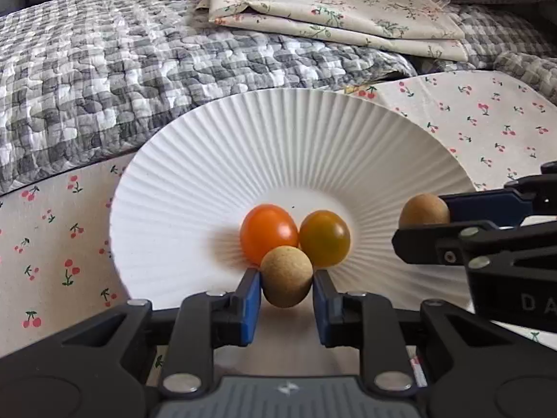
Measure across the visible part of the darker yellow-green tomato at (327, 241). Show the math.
Actual size ≈ 3.1 cm
Opposite edges: (308, 215), (341, 261)
Apparent size = sqrt((341 - 308)^2 + (261 - 215)^2) = 57 px
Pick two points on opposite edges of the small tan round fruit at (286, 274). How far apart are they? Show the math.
Actual size ≈ 2.6 cm
Opposite edges: (282, 245), (292, 307)
Apparent size = sqrt((292 - 282)^2 + (307 - 245)^2) = 63 px
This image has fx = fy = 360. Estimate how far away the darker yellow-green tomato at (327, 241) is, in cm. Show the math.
Depth = focal length * actual size / apparent size = 360 * 3.1 / 57 = 19.6 cm
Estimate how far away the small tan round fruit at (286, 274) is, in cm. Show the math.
Depth = focal length * actual size / apparent size = 360 * 2.6 / 63 = 14.9 cm
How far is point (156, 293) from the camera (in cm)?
15.4
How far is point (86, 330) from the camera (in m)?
0.073
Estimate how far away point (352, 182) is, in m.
0.245
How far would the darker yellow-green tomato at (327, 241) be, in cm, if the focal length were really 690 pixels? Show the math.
Depth = focal length * actual size / apparent size = 690 * 3.1 / 57 = 37.5 cm
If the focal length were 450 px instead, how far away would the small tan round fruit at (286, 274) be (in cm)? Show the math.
Depth = focal length * actual size / apparent size = 450 * 2.6 / 63 = 18.6 cm
